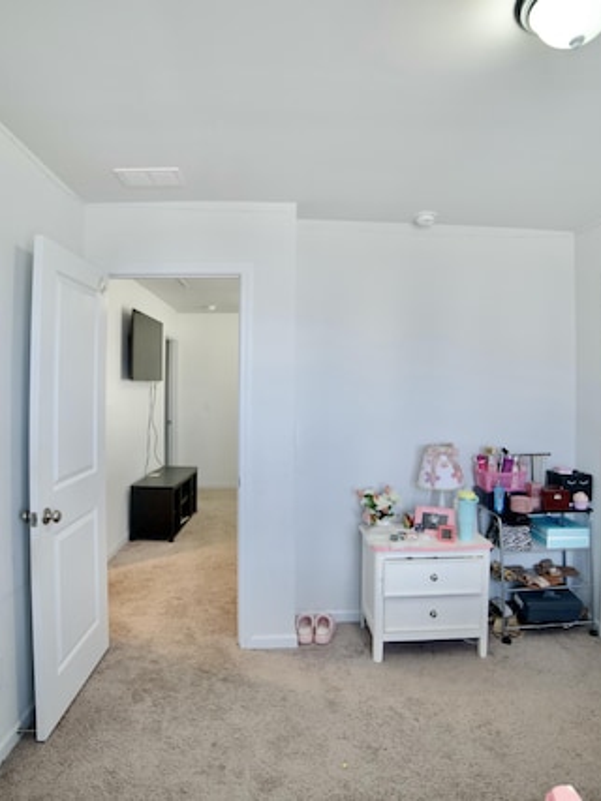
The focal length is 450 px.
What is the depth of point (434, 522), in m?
2.504
